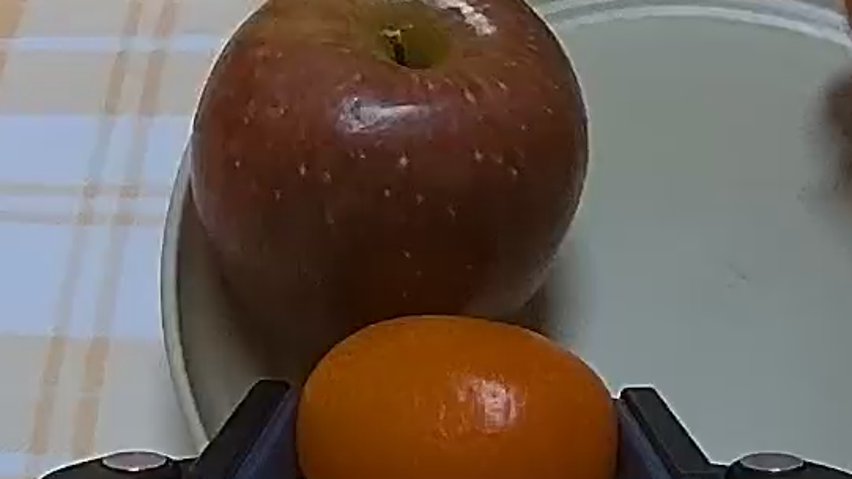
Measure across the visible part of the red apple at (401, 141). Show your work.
Real size ~ 6.1 cm
Edge pixels: (191, 190), (581, 101)
Apparent size = sqrt((581 - 191)**2 + (190 - 101)**2) = 400 px
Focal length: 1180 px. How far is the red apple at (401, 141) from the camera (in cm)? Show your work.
Depth = focal length * real size / apparent size = 1180 * 6.1 / 400 = 18.0 cm
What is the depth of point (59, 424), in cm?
19.4
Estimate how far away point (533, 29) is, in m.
0.187
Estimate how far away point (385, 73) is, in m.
0.171
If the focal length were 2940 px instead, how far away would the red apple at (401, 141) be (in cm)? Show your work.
Depth = focal length * real size / apparent size = 2940 * 6.1 / 400 = 44.8 cm
